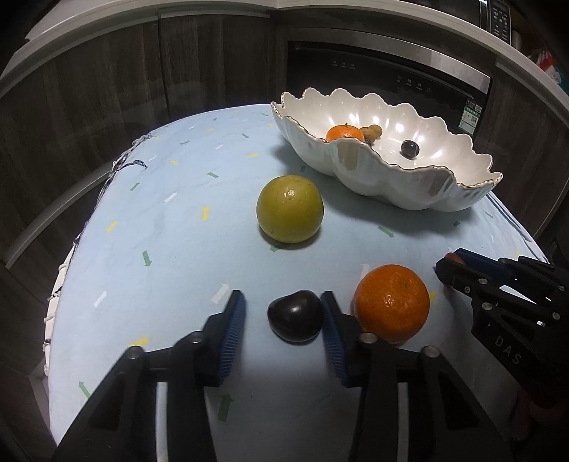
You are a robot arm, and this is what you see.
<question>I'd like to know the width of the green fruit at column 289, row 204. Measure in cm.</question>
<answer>That'd be about 4.6 centimetres.</answer>
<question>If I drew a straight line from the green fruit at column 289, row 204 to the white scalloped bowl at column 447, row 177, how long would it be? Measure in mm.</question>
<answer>Around 113 millimetres, point to point.</answer>
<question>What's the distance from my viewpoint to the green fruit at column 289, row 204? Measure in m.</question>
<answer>Somewhere near 0.137 metres.</answer>
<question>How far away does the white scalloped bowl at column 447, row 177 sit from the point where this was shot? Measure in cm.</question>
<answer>Somewhere near 11.3 centimetres.</answer>
